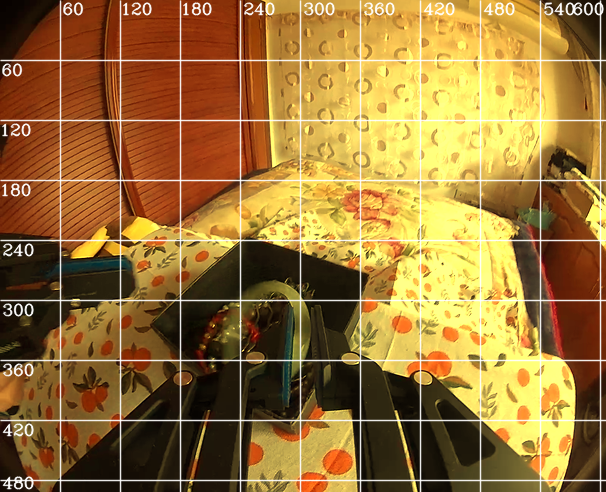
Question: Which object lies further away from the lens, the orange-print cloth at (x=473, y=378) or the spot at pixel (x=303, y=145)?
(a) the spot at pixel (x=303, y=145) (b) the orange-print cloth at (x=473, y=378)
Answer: a

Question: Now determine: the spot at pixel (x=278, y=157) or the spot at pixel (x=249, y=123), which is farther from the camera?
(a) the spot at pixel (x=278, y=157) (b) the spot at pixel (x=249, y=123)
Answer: a

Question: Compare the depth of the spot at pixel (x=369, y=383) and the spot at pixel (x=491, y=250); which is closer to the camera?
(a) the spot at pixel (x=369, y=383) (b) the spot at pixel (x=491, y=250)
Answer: a

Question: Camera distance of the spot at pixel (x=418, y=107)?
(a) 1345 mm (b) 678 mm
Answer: a

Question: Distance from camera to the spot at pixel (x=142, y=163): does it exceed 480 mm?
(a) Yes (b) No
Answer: a

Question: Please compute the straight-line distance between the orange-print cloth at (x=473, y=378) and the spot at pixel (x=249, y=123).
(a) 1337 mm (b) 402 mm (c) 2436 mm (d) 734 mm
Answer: a

